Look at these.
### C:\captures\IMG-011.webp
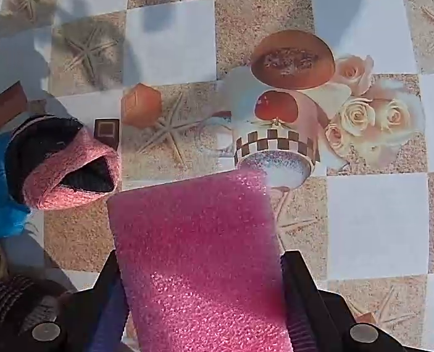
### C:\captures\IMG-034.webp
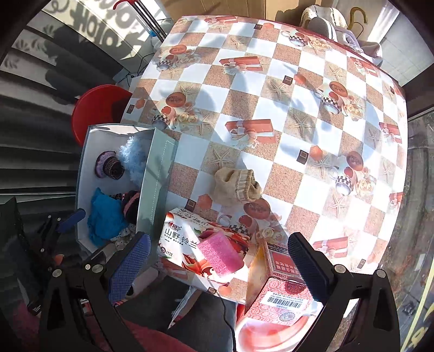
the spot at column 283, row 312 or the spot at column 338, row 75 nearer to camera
spot at column 283, row 312

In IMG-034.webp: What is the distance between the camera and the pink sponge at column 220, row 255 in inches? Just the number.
9

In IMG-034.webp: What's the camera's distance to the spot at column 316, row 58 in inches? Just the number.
11

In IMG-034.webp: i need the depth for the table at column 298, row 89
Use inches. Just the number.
11

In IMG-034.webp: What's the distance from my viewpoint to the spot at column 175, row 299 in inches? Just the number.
17

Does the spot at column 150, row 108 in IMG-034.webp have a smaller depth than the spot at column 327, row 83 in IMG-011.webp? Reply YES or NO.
NO

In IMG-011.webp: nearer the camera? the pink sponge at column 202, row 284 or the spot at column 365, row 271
pink sponge at column 202, row 284

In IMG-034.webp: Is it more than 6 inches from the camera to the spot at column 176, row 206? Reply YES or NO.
YES

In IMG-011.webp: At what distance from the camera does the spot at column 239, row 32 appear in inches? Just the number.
10

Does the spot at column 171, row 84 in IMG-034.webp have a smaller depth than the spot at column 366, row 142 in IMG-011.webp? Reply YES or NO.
NO

